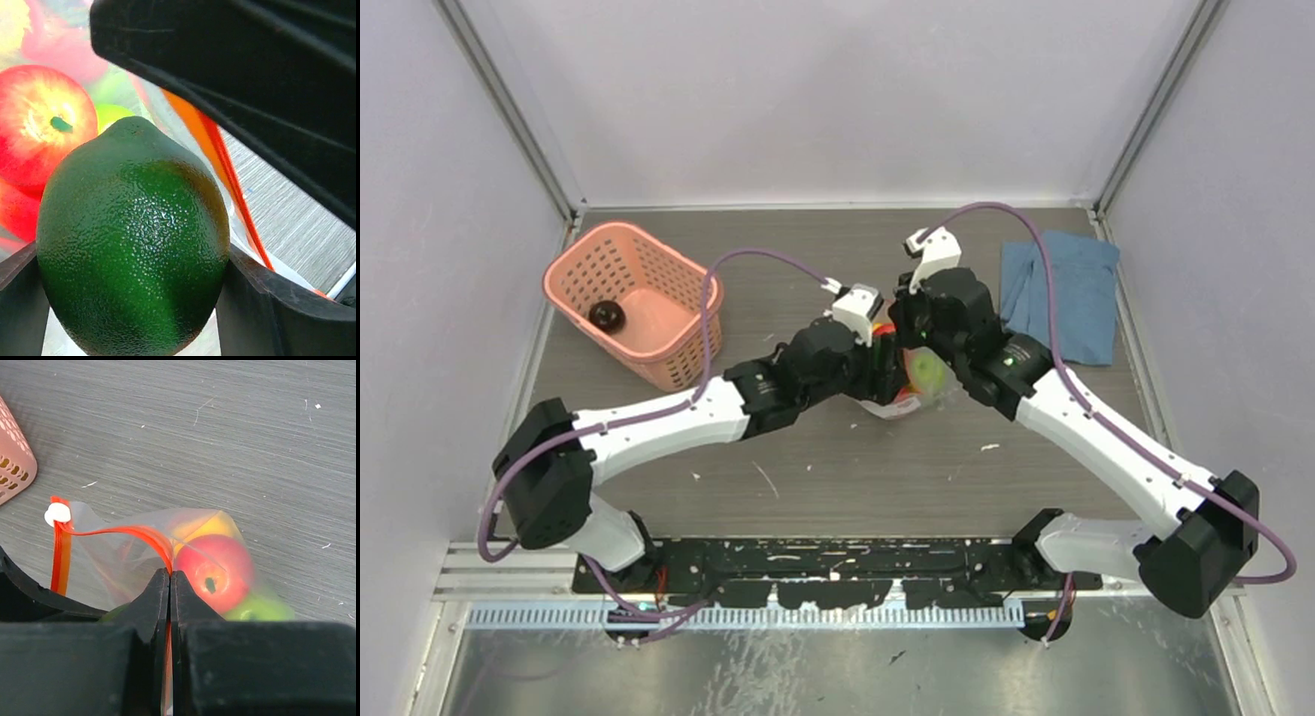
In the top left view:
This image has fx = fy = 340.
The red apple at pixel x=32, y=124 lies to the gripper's left.
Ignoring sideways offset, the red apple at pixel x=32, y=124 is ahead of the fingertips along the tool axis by 8.6 cm.
